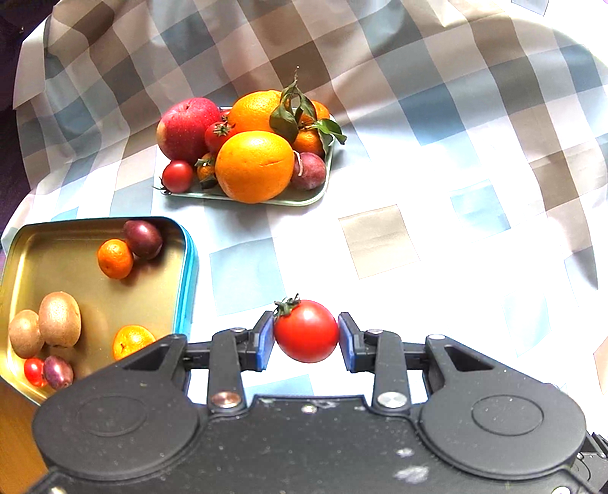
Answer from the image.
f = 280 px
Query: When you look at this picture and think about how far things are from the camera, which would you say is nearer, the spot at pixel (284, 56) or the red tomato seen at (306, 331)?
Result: the red tomato seen at (306, 331)
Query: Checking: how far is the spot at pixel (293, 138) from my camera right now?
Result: about 270mm
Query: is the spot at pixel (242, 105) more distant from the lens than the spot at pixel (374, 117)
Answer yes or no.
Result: no
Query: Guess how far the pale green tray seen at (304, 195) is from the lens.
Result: about 278mm
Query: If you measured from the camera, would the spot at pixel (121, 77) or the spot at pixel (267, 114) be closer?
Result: the spot at pixel (267, 114)
